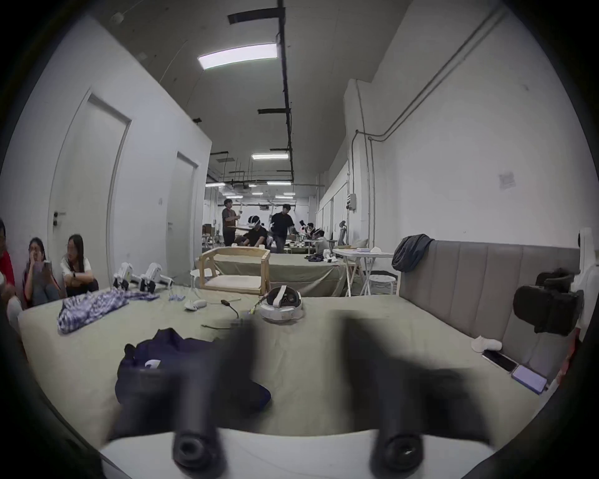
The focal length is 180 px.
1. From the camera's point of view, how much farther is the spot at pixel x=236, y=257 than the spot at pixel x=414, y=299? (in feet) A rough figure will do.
5 feet
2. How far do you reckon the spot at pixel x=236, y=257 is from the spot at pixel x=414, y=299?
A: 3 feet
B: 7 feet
B
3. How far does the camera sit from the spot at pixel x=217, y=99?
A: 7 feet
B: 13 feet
B
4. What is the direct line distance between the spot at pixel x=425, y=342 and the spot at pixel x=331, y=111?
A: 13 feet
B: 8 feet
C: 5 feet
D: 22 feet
D
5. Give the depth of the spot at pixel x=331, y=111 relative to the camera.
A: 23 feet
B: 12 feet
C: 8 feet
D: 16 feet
D
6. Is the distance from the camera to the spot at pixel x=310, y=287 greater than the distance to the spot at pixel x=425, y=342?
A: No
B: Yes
B
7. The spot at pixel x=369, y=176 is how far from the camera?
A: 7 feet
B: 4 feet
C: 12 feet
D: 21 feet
C
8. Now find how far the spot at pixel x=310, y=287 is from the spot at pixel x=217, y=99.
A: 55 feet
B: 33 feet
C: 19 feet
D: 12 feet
C
